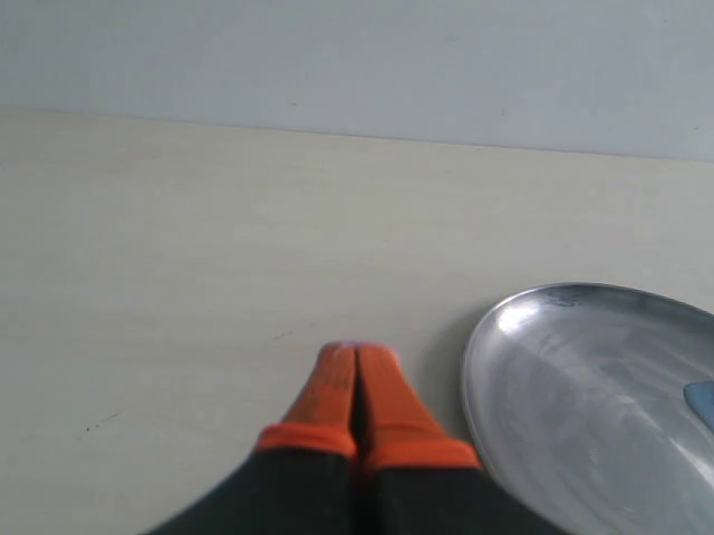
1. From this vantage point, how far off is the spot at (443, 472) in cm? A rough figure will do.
7 centimetres
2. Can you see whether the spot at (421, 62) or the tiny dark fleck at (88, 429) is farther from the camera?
The spot at (421, 62)
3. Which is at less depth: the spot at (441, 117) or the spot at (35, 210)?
The spot at (35, 210)
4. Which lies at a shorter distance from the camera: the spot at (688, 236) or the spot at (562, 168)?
The spot at (688, 236)
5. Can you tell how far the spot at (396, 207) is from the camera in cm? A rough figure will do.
54 centimetres
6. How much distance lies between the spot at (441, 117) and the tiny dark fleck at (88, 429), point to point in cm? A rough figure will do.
51 centimetres
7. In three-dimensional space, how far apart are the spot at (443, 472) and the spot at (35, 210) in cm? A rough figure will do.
50 centimetres
